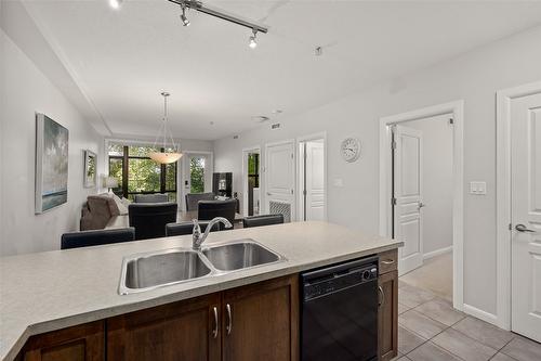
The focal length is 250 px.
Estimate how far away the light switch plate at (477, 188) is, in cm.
229.9
